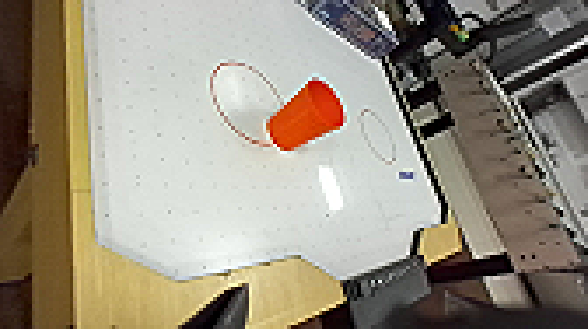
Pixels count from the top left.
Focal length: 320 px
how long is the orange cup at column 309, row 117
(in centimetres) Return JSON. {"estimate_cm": 10.7}
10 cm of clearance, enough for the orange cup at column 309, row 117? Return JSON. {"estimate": true}
